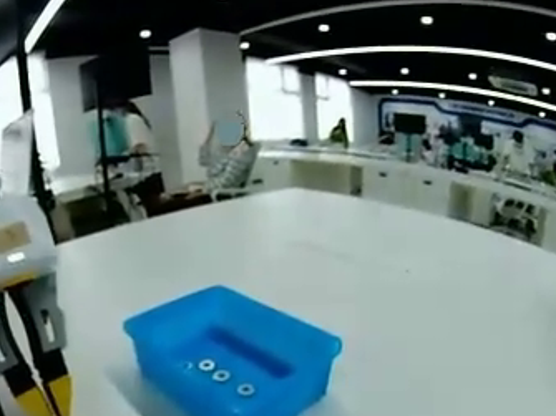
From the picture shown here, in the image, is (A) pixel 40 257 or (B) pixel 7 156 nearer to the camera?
(A) pixel 40 257

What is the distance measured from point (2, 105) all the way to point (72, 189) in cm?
223.3

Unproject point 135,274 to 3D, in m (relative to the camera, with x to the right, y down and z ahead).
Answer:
(-0.235, 0.105, 0.538)

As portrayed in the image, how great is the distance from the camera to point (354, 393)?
0.278m

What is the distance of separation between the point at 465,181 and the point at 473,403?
2.740 metres

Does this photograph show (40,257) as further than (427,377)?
No

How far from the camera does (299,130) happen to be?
232.05 inches

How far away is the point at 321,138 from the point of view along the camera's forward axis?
20.103ft

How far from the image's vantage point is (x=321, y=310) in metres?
0.429

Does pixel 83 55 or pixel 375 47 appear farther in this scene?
pixel 375 47

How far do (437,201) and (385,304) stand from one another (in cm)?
227.4

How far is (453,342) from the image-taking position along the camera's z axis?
36.2cm

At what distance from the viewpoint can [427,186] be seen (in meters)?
2.503

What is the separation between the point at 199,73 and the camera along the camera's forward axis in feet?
12.309

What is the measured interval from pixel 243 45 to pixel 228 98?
121.9 cm

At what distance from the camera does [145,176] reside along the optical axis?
228.9 centimetres

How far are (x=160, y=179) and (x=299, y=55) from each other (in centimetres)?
365.9

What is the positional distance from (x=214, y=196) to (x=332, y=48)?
12.669ft

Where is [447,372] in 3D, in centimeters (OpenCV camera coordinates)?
(18.6, 15.2, 30.8)

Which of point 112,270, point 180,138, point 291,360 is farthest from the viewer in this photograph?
point 180,138

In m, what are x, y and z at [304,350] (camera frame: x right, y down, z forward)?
(0.026, 0.122, 0.288)

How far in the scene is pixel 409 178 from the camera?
259.4 centimetres

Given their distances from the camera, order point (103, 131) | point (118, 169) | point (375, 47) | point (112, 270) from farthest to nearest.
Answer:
point (375, 47) → point (118, 169) → point (103, 131) → point (112, 270)
